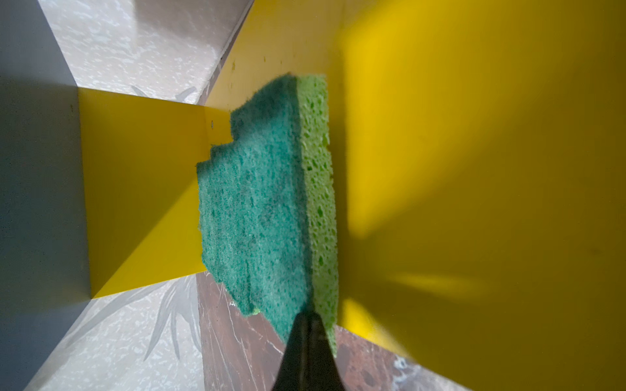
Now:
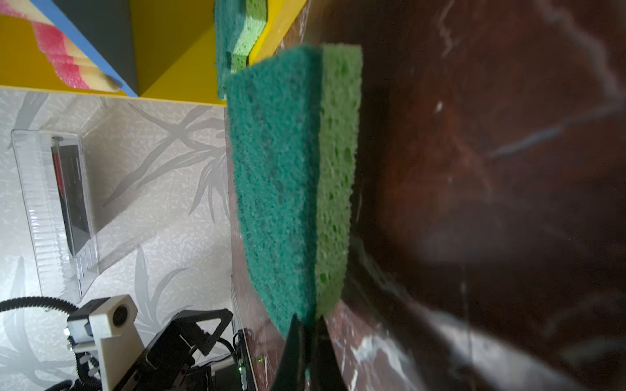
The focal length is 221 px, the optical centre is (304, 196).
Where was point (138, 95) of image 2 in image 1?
[91, 297]
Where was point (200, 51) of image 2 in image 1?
[178, 215]
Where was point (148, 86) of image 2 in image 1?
[105, 281]
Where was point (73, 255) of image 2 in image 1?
out of view
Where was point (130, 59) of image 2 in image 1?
[82, 263]
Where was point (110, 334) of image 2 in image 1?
out of view
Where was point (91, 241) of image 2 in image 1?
out of view
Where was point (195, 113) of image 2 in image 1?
hidden
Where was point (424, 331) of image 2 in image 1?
moved
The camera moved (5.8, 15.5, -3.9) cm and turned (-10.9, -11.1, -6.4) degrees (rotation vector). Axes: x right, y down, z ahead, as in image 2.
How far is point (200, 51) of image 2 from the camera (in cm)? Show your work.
Same point in image 1: (178, 215)
Lens distortion: small, but non-square pixels can throw off triangulation
Depth ≈ 32.2 cm
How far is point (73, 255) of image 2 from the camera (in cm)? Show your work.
Same point in image 1: out of view, so can't triangulate
Depth ≈ 47.8 cm
